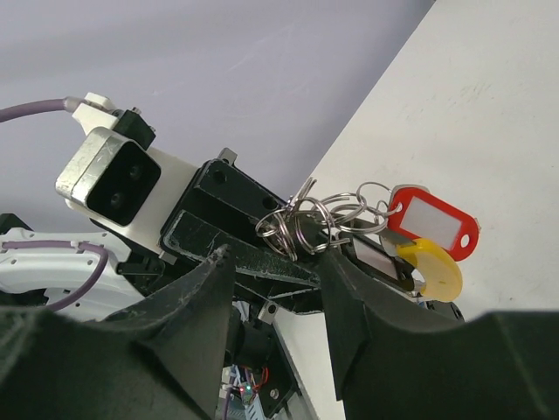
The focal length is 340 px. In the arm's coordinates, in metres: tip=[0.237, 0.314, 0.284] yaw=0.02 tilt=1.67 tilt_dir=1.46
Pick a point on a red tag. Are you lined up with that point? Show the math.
Red tag: at (428, 218)
Spot straight below the gripper: (542, 402)
Gap right in the picture: about 0.054 m, ignoring height (the point only appears left of the landing spot because of the viewpoint)
Gap up in the picture: about 0.003 m
Picture right, in the arm's axes = (cos(yaw), sin(yaw)) = (cos(0.02), sin(0.02)) = (1.000, 0.020)
Picture up, in the arm's axes = (-sin(yaw), cos(yaw)) = (-0.020, 1.000)
Move = gap right * picture right + gap up * picture up = 0.054 * (1.000, 0.020) + 0.003 * (-0.020, 1.000) = (0.054, 0.004) m
Goal = tip + move = (0.237, 0.314) + (0.054, 0.004) = (0.291, 0.318) m
Distance to move = sqrt(0.054^2 + 0.004^2) = 0.054 m
Lined up (within 0.02 m)? 0.054 >= 0.02, so no
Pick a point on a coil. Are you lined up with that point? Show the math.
Coil: at (280, 227)
Spot straight below the gripper: (542, 402)
Gap right in the picture: about -0.009 m
Gap up in the picture: about 0.031 m
Picture right, in the arm's axes = (cos(yaw), sin(yaw)) = (cos(0.02), sin(0.02)) = (1.000, 0.020)
Picture up, in the arm's axes = (-sin(yaw), cos(yaw)) = (-0.020, 1.000)
Move = gap right * picture right + gap up * picture up = -0.009 * (1.000, 0.020) + 0.031 * (-0.020, 1.000) = (-0.010, 0.031) m
Goal = tip + move = (0.237, 0.314) + (-0.010, 0.031) = (0.227, 0.345) m
Distance to move = sqrt((-0.010)^2 + 0.031^2) = 0.033 m
Lined up (within 0.02 m)? 0.033 >= 0.02, so no
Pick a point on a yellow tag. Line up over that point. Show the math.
Yellow tag: at (441, 273)
Spot straight below the gripper: (542, 402)
Gap right in the picture: about 0.041 m, ignoring height (the point only appears left of the landing spot because of the viewpoint)
Gap up in the picture: about -0.005 m, ignoring height (the point only appears above the landing spot because of the viewpoint)
Picture right, in the arm's axes = (cos(yaw), sin(yaw)) = (cos(0.02), sin(0.02)) = (1.000, 0.020)
Picture up, in the arm's axes = (-sin(yaw), cos(yaw)) = (-0.020, 1.000)
Move = gap right * picture right + gap up * picture up = 0.041 * (1.000, 0.020) + (-0.005) * (-0.020, 1.000) = (0.041, -0.004) m
Goal = tip + move = (0.237, 0.314) + (0.041, -0.004) = (0.278, 0.310) m
Distance to move = sqrt(0.041^2 + (-0.004)^2) = 0.041 m
Already lined up (within 0.02 m)? 0.041 >= 0.02, so no
